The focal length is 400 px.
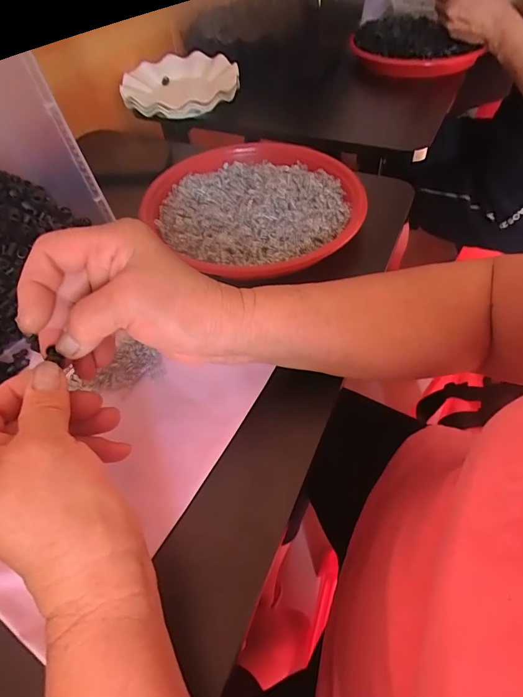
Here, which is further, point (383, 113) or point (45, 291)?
point (383, 113)

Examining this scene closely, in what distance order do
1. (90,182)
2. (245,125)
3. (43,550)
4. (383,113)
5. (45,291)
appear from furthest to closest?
1. (383,113)
2. (245,125)
3. (90,182)
4. (45,291)
5. (43,550)

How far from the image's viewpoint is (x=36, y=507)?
0.564 ft

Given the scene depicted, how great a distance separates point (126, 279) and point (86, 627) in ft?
0.519

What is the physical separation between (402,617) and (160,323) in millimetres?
214

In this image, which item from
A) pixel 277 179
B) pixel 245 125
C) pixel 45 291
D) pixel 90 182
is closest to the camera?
pixel 45 291

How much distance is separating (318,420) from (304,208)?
9.30 inches

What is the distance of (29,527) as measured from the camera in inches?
6.66

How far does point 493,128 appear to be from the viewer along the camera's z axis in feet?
2.306

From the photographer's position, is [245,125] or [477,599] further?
[245,125]

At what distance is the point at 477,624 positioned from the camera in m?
0.171

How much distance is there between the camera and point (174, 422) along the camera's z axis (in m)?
0.303

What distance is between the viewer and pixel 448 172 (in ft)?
2.593

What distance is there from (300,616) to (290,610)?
0.076 ft

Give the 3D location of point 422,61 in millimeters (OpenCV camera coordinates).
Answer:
(253, -451, 631)

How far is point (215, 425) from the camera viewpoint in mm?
299

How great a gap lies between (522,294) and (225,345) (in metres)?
0.201

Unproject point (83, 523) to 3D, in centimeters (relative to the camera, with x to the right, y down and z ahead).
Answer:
(-7.7, 7.6, 17.5)

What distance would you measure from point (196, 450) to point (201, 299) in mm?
117

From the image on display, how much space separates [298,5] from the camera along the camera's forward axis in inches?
21.92

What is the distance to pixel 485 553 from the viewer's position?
0.184 metres

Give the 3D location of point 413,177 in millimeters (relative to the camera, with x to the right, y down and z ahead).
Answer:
(323, -363, 855)

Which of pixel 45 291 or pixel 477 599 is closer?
pixel 477 599
